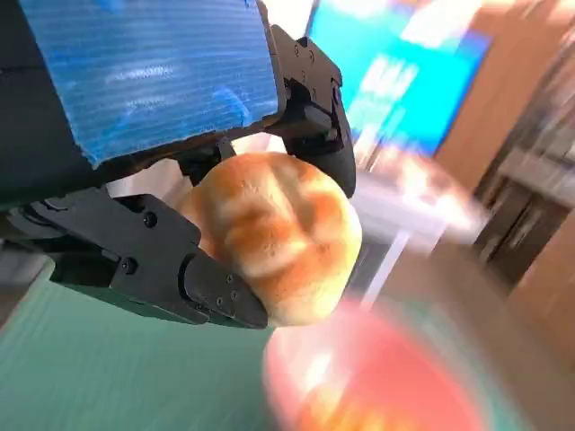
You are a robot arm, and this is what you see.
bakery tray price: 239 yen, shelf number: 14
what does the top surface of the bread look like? it has browned, raised sections with creases between them.
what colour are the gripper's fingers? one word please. black
Range to point (110, 358)? 32.8 cm
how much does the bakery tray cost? 239 yen
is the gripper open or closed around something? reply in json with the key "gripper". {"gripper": "closed"}
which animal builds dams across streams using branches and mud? the beaver
